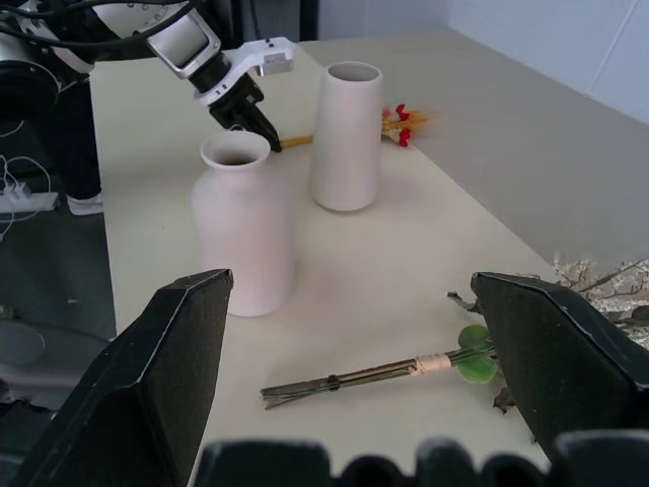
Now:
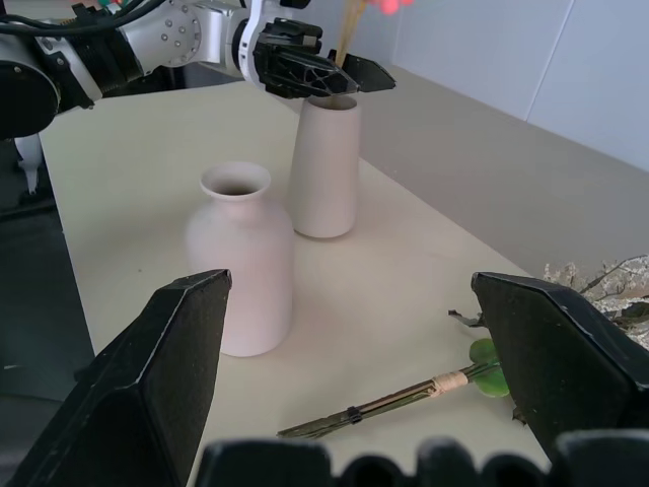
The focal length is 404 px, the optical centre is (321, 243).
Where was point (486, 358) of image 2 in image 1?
[473, 344]
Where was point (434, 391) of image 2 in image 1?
[415, 370]
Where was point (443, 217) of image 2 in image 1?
[469, 197]
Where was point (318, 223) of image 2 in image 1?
[336, 196]
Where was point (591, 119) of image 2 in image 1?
out of view
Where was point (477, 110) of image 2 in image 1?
[534, 82]
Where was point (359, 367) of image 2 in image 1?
[351, 339]
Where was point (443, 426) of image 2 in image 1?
[422, 404]
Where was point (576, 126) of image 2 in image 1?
[645, 105]
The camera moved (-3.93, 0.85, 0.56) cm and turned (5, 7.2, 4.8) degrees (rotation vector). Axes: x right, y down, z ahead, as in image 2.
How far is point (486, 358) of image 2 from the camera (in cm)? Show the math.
Same point in image 1: (473, 344)
Lens distortion: small
Corrected for the turn = (473, 344) rotated by (-5, -7.2, -4.8) degrees = (429, 367)
Shift in x = 429 - 486 = -57 px
Pixels from centre = 429 - 321 = 108 px
Depth = (focal length * move right - pixels from centre * move ahead) / shift = (404 * (-3.93) - 108 * 0.56) / (-57) = (-1587.72 - 60.48) / (-57) = -1648.2 / (-57) = 28.9 cm
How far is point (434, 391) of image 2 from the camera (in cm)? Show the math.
Same point in image 1: (415, 370)
Lens distortion: small
Corrected for the turn = (415, 370) rotated by (-5, -7.2, -4.8) degrees = (377, 400)
Shift in x = 377 - 434 = -57 px
Pixels from centre = 377 - 321 = 56 px
Depth = (focal length * move right - pixels from centre * move ahead) / shift = (404 * (-3.93) - 56 * 0.56) / (-57) = (-1587.72 - 31.36) / (-57) = -1619.08 / (-57) = 28.4 cm
